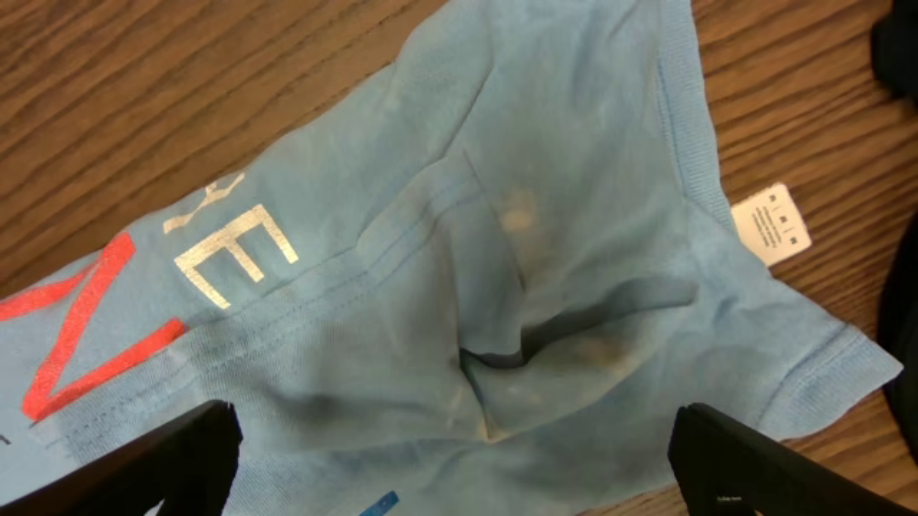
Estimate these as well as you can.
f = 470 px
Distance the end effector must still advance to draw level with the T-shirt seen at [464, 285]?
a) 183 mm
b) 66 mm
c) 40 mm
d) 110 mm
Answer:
b
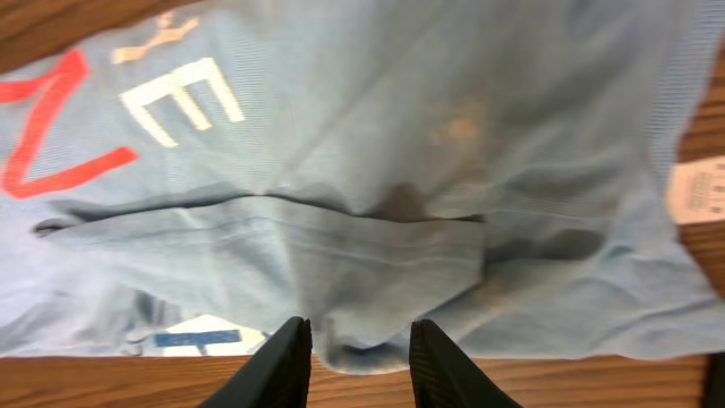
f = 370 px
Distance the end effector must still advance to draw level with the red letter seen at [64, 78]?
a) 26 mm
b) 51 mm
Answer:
b
